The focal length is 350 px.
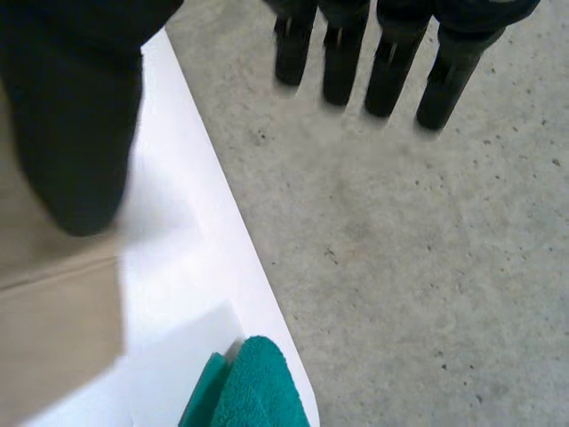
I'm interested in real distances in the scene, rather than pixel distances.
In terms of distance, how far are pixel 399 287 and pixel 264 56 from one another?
399 mm

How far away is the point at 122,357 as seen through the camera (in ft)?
0.647

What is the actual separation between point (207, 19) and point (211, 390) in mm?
489

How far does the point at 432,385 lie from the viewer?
1.792ft

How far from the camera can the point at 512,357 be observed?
524 mm

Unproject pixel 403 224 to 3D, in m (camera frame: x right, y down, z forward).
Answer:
(0.180, 0.021, 0.517)

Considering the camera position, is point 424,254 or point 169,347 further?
point 424,254

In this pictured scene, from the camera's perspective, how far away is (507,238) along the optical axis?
1.644 ft

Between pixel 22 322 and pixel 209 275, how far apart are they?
0.668ft

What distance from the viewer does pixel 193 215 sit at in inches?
14.49

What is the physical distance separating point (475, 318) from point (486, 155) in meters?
0.243

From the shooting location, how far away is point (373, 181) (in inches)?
20.22

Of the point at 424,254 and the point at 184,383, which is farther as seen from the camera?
the point at 424,254

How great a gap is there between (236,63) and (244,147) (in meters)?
0.122

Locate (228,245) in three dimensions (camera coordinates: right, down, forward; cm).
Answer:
(-6.6, 4.3, 44.0)

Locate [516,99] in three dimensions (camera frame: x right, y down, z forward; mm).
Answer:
(320, -152, 474)

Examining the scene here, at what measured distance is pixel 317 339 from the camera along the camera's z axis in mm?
560

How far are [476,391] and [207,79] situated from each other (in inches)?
24.90

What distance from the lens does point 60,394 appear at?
15.5cm

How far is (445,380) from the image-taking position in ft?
1.779

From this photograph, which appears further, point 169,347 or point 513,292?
point 513,292
